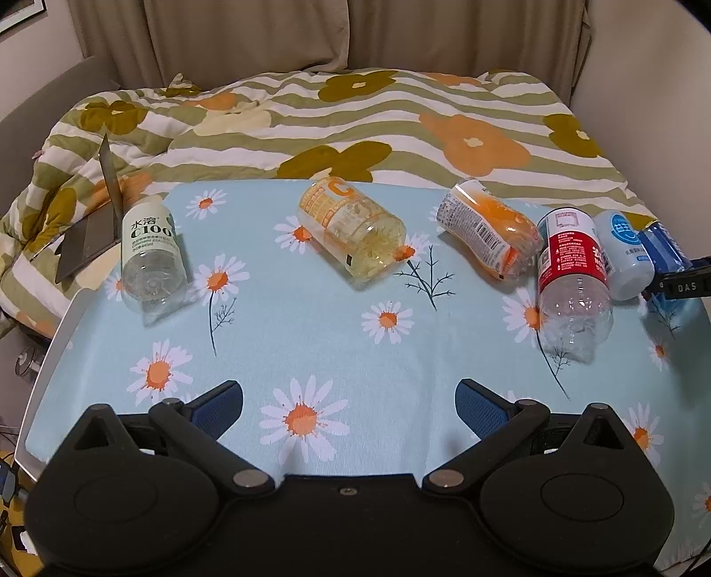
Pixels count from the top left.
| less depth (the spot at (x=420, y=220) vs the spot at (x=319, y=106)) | spot at (x=420, y=220) |
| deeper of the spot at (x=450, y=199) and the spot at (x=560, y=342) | spot at (x=450, y=199) |
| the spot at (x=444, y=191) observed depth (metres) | 0.34 |
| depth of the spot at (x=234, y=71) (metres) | 1.16 |
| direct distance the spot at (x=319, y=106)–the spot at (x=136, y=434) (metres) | 1.03 |
